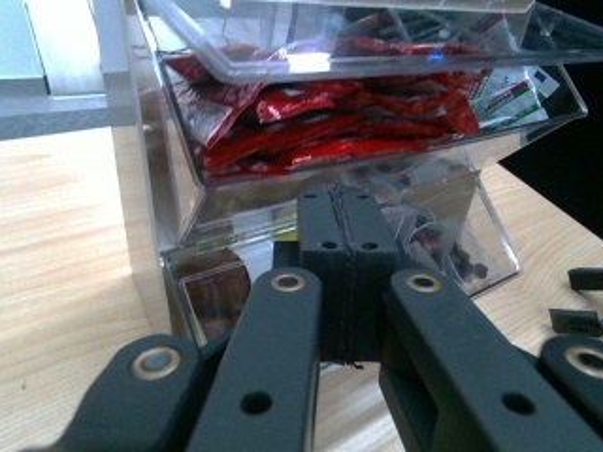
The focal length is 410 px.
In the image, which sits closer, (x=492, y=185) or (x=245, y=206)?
(x=245, y=206)

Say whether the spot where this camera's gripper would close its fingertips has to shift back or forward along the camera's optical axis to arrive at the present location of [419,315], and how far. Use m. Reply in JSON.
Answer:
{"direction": "back", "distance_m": 0.044}

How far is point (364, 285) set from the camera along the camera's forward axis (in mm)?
89

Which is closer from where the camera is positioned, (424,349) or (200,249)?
(424,349)

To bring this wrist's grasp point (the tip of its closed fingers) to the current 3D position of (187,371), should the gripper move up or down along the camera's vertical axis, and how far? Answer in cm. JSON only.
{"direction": "down", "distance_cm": 1.9}

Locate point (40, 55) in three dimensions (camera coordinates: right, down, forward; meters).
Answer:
(-1.044, -0.683, 1.634)

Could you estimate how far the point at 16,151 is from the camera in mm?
432

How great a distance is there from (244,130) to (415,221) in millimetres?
240

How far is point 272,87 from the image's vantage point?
0.443ft

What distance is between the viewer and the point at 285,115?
0.13 metres

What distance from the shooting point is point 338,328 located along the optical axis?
91 millimetres

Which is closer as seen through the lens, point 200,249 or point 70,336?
point 200,249

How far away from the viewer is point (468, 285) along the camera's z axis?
32.7 centimetres

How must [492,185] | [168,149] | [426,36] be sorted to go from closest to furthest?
1. [168,149]
2. [426,36]
3. [492,185]

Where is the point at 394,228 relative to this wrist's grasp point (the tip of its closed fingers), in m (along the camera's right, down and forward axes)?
(0.065, 0.000, 0.223)

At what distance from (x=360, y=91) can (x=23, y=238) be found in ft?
1.11

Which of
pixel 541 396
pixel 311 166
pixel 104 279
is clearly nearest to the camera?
pixel 541 396

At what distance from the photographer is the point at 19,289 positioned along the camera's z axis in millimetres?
320

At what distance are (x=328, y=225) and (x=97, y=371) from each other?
26.2 centimetres

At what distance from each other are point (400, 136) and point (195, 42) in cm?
9.3

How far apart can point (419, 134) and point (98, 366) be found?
0.868 ft

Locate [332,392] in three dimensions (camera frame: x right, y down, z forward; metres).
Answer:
(0.024, 0.126, 0.309)

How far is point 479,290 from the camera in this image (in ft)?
1.02

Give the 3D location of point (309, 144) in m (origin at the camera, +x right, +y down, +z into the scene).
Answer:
(0.003, -0.029, 0.147)

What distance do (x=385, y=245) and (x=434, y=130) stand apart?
0.372ft

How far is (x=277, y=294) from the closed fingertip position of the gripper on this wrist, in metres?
0.04

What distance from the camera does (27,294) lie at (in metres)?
0.32
